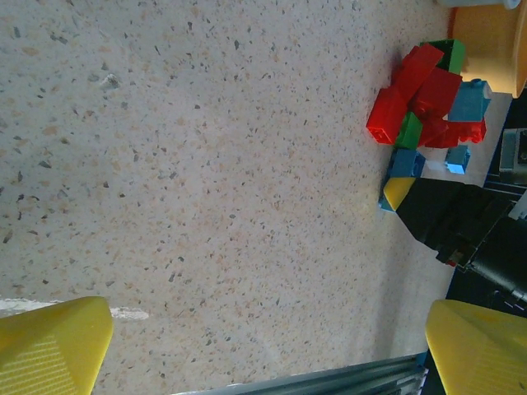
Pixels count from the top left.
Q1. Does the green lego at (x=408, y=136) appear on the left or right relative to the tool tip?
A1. right

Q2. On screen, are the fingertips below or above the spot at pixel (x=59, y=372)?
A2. above

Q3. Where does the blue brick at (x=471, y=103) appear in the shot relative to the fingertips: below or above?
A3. above

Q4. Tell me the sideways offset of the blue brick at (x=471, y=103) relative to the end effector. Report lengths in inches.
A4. 8.1 inches right

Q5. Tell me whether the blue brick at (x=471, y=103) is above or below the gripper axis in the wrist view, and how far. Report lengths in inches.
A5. 0.4 inches up

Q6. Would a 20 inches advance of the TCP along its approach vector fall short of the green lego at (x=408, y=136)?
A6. no

